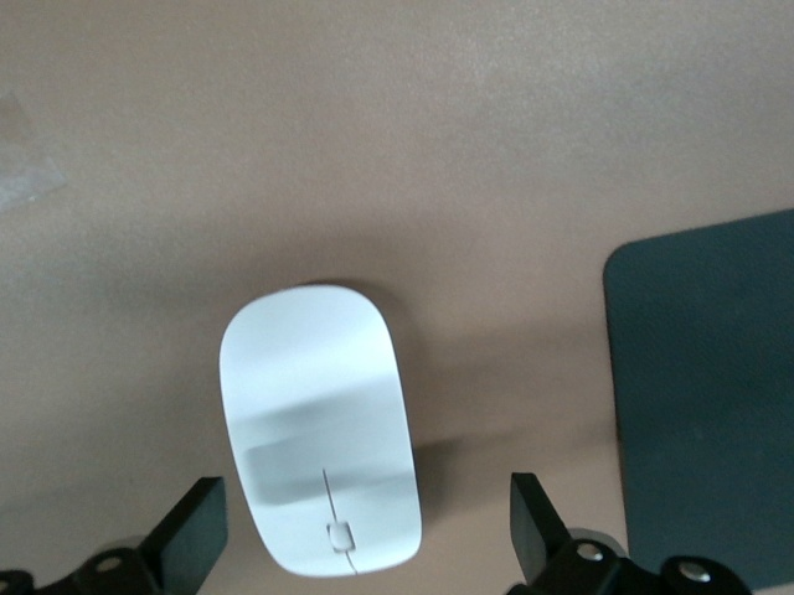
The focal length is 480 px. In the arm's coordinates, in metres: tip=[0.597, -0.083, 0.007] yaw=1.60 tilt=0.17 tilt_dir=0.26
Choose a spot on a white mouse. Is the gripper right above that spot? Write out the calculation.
White mouse: at (323, 428)
Spot straight below the gripper: (370, 484)
Gap right in the image: about -0.014 m
Gap up in the image: about 0.024 m
Image right, in the arm's axes = (cos(yaw), sin(yaw)) = (cos(1.60), sin(1.60)) = (-0.029, 1.000)
Image up, in the arm's axes = (-sin(yaw), cos(yaw)) = (-1.000, -0.029)
Move = gap right * image right + gap up * image up = -0.014 * (-0.029, 1.000) + 0.024 * (-1.000, -0.029) = (-0.024, -0.015) m
New position = tip + move = (0.597, -0.083) + (-0.024, -0.015) = (0.573, -0.098) m
Distance to move = sqrt((-0.024)^2 + (-0.015)^2) = 0.028 m
Lined up (within 0.02 m)? 0.028 >= 0.02, so no
